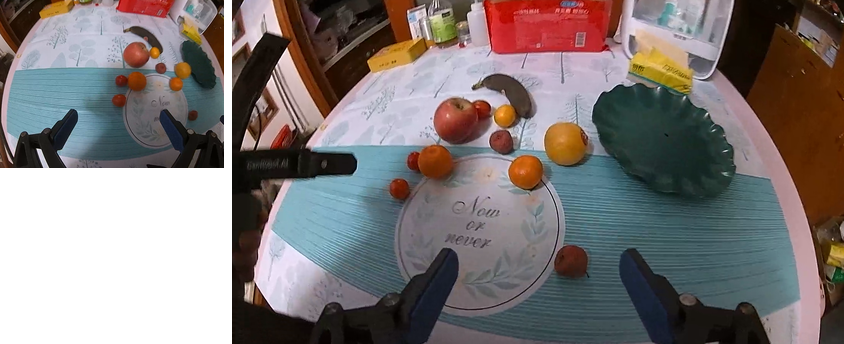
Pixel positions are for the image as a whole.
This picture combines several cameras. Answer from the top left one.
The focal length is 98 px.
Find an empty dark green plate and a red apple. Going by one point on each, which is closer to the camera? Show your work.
Empty dark green plate: pixel (199, 63), depth ≈ 31.4 cm
Red apple: pixel (136, 54), depth ≈ 21.8 cm
Compare the depths: 21.8 < 31.4
Closer: red apple
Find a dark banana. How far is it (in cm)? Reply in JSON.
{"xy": [146, 38], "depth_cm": 29.6}
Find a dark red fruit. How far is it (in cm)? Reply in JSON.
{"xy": [193, 115], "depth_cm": 20.8}
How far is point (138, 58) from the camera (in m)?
0.221
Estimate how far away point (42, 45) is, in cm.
25.8
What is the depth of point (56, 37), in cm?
27.7
